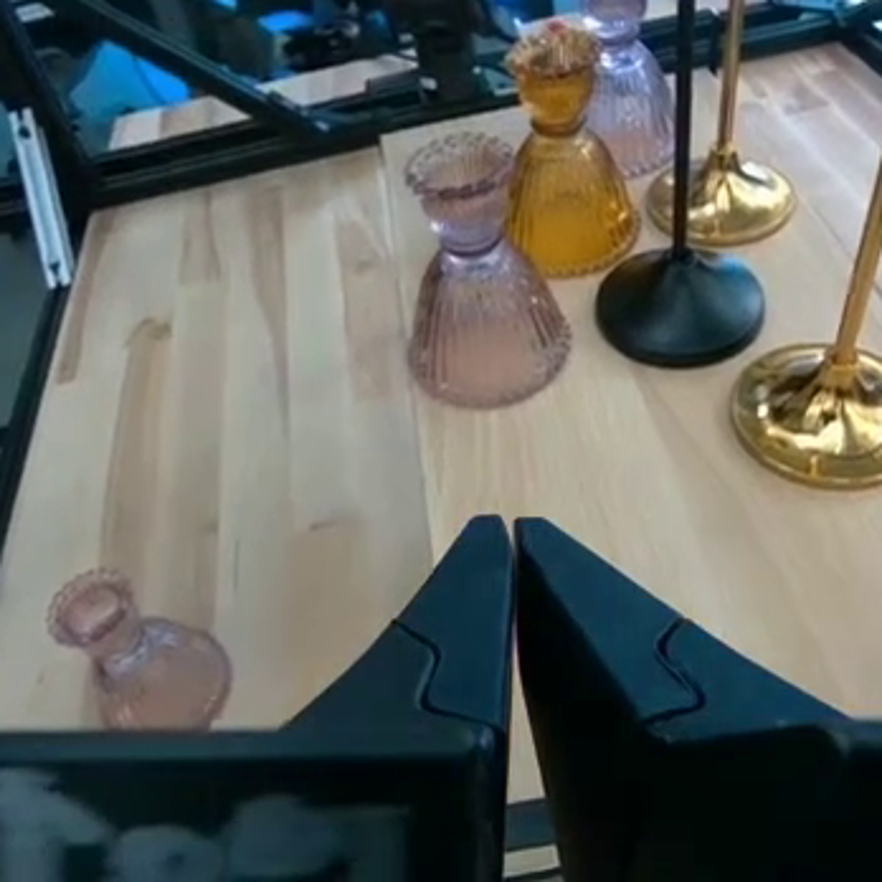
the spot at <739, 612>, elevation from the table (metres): 0.146
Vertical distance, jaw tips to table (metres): 0.292
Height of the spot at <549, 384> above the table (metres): 0.146
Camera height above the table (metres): 0.386
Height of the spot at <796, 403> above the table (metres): 0.159
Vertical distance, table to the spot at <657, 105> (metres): 0.169
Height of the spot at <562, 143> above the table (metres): 0.195
